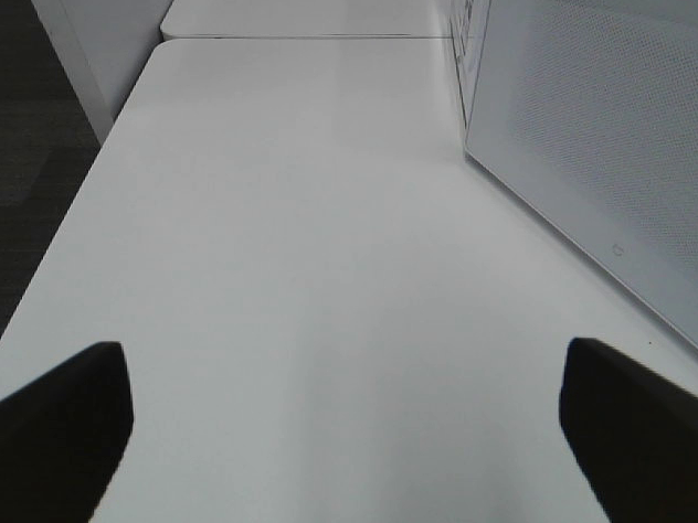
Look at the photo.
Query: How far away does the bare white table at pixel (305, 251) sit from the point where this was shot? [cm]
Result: That's 46.3cm.
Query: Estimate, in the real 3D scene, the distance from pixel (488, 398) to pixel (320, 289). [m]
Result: That's roughly 0.150m.
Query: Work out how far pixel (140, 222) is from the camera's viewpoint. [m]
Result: That's 0.490m.
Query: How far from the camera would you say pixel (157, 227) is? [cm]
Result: About 48.6cm from the camera.
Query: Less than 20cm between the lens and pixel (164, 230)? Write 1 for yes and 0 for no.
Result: 0
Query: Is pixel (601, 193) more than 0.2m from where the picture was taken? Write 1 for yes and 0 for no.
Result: 1
